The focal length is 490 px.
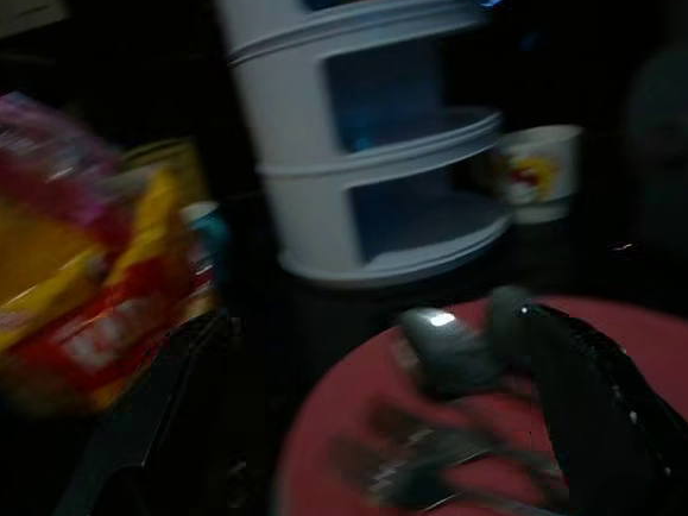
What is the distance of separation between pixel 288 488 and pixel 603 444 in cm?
15.8

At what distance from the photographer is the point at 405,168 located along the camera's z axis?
39.3cm

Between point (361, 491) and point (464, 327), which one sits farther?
point (464, 327)

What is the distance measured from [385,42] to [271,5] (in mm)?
90

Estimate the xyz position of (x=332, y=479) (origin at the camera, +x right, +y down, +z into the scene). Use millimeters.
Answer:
(-5, 98, 211)

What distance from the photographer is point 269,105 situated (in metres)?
0.398

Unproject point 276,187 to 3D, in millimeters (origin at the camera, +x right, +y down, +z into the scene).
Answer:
(-62, -66, 439)

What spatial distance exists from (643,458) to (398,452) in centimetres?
16.9

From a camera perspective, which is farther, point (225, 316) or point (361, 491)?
point (361, 491)

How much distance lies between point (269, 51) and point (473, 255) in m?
0.248

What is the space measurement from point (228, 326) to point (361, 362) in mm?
189

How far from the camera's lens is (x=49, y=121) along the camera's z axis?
0.290 m

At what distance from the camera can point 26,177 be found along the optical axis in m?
0.290

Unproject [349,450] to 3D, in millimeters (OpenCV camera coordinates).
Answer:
(3, 91, 227)

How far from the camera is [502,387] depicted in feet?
0.812

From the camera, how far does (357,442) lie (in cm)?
23.2

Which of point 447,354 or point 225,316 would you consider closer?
point 225,316

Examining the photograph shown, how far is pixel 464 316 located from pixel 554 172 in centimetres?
23.3

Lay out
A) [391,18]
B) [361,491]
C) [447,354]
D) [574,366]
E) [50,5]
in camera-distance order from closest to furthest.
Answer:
[574,366] → [361,491] → [447,354] → [391,18] → [50,5]

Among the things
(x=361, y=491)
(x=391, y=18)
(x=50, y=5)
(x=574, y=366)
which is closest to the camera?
(x=574, y=366)

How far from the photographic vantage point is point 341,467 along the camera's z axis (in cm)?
21.7

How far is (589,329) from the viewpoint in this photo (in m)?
0.091

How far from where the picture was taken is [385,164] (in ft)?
1.281
